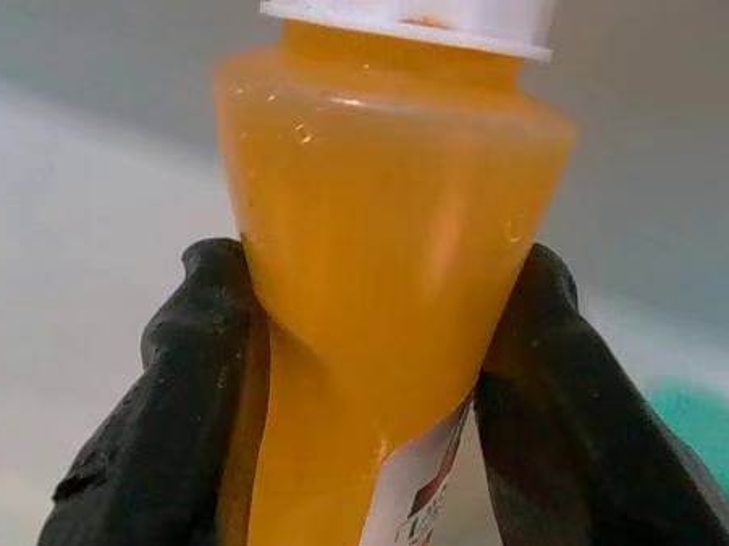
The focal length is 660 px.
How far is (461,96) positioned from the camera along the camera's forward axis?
0.07 meters

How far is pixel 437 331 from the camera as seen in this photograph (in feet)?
0.26

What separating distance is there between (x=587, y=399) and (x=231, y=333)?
0.121 ft

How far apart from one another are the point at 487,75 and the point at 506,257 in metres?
0.02

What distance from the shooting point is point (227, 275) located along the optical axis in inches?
3.17

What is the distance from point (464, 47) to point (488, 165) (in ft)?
0.04

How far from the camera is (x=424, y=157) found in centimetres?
6.7

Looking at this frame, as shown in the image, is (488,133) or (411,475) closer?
(488,133)

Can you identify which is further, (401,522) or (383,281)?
(401,522)

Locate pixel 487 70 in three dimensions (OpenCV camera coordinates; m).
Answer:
(0.013, -0.021, 0.069)

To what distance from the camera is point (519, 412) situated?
0.07m

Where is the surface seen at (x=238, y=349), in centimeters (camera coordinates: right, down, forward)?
(-1.3, 0.8, 6.9)

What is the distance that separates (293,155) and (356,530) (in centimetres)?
5.6

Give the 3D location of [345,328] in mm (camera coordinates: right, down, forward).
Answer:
(-2, 7, 77)

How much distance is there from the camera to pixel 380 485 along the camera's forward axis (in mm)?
89

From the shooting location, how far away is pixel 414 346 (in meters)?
0.08

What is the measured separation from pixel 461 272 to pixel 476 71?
0.071ft

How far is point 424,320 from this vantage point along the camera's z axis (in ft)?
0.25

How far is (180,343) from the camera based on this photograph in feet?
0.22

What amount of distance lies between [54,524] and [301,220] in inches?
1.51

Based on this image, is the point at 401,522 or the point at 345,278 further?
the point at 401,522
